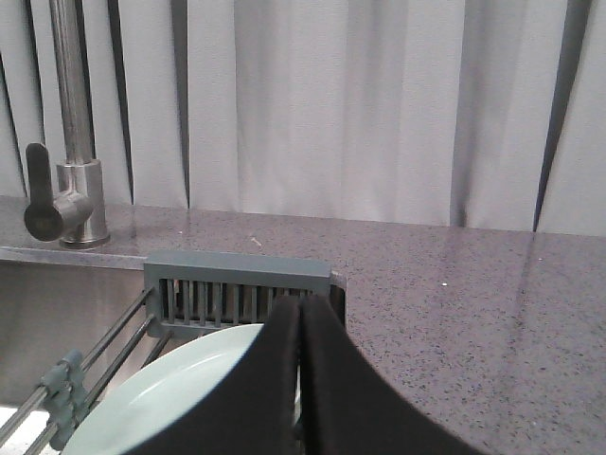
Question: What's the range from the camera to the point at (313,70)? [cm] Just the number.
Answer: 54.9

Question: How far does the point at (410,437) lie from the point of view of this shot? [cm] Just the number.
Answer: 6.2

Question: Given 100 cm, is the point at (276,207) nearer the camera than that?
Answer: Yes.

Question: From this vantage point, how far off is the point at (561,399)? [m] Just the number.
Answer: 0.307

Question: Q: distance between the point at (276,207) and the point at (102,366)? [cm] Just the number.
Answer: 28.9

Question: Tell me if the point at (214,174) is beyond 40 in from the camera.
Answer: No.

